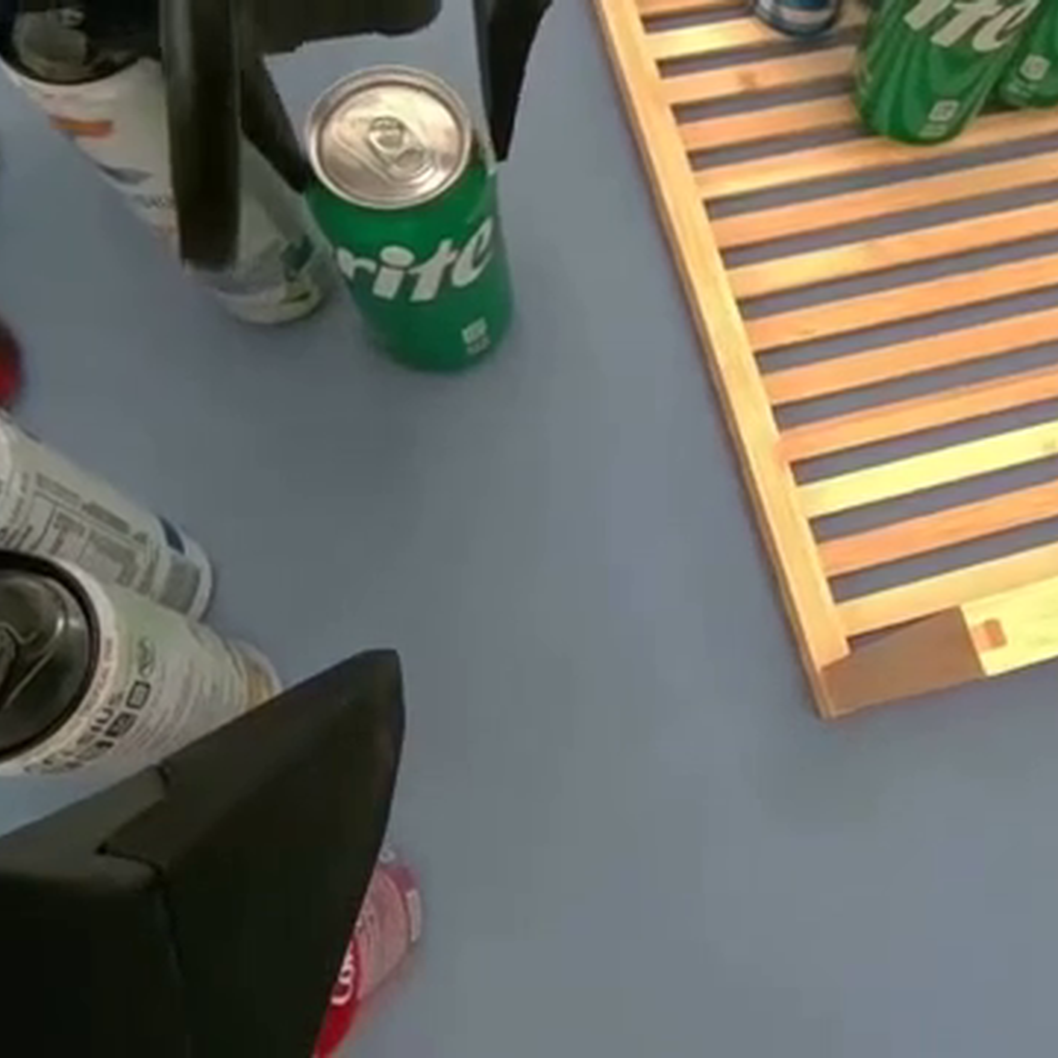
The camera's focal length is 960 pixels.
width across the green aluminium Sprite can at pixel (x=404, y=201) - 5.8 cm
the green aluminium Sprite can at pixel (x=404, y=201) measured length - 12.2 cm
camera range to the green aluminium Sprite can at pixel (x=404, y=201) - 31.3 cm
